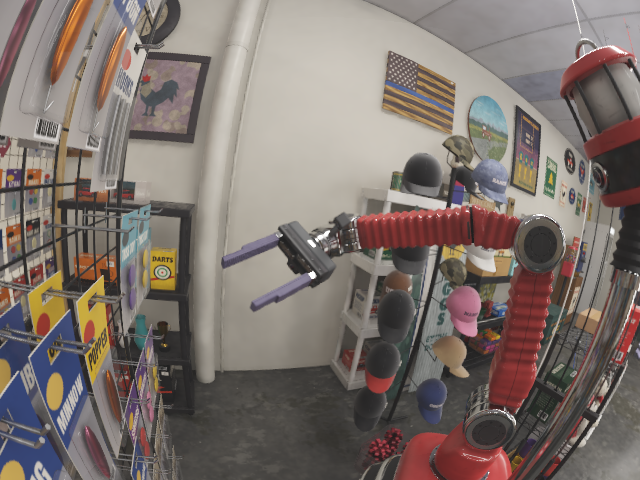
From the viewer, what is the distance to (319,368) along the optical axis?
7.329ft

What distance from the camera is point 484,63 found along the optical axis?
2.208 m

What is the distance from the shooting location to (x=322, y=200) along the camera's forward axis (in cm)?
197.3

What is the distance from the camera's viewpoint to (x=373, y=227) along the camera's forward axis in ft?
1.854

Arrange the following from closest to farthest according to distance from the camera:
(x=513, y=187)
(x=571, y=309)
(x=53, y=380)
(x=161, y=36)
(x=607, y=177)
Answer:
(x=53, y=380)
(x=607, y=177)
(x=161, y=36)
(x=513, y=187)
(x=571, y=309)

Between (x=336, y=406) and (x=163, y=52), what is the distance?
8.715 feet

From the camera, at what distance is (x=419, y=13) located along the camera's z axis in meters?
1.734

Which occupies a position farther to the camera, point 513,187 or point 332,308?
point 513,187

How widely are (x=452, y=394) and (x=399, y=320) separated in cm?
153.5

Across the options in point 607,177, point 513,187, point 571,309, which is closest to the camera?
point 607,177

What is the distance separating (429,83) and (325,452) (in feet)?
9.231

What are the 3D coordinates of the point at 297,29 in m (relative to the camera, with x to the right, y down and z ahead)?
(-0.160, -1.493, 1.626)

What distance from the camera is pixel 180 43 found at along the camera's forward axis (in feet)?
4.542

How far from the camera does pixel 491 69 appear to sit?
2.272m

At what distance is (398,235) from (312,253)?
174mm

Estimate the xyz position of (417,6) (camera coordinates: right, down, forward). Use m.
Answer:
(0.784, -1.878, 1.645)

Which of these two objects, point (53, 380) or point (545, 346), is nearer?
point (53, 380)

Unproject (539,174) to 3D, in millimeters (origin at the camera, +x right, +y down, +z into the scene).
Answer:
(2974, -887, 2973)

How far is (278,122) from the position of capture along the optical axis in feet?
5.730

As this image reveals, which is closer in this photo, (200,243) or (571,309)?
(200,243)

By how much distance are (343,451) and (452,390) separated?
1.196m

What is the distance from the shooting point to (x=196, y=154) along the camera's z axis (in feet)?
5.276

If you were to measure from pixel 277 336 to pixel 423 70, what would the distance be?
8.133 feet
